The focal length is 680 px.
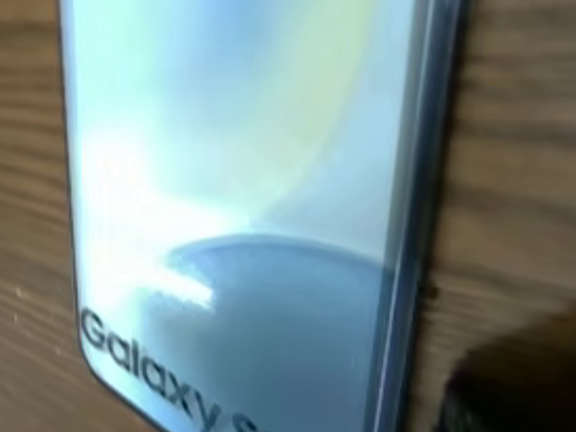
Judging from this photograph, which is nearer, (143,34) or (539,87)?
(539,87)

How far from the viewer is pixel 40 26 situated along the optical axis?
13.8cm

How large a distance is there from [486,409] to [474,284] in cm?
1.6

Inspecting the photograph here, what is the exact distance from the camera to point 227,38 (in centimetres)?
9.6

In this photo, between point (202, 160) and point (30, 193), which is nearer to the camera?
point (202, 160)

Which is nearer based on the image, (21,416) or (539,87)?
(539,87)

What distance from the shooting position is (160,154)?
114 mm

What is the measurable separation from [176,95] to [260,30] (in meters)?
0.021

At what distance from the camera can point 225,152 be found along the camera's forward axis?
0.340 ft

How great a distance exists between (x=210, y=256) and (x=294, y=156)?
0.088ft

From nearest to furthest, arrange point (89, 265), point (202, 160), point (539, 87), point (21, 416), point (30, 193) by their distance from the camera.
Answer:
point (539, 87) → point (202, 160) → point (89, 265) → point (30, 193) → point (21, 416)

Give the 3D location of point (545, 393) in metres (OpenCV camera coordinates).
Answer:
(0.032, 0.022, 0.093)

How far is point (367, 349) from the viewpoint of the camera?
99 millimetres

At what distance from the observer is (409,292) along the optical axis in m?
0.097

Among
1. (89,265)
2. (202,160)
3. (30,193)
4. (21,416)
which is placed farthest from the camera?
(21,416)

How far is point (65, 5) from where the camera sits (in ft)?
0.390

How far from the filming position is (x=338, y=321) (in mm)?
100

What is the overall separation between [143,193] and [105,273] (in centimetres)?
2.4

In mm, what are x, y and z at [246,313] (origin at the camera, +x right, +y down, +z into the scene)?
(-7, 16, 112)

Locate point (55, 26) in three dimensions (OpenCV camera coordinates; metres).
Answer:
(-0.048, -0.039, 0.135)

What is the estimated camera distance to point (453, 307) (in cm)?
9.7

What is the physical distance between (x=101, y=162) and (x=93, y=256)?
0.86 inches

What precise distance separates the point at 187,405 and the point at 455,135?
73 mm
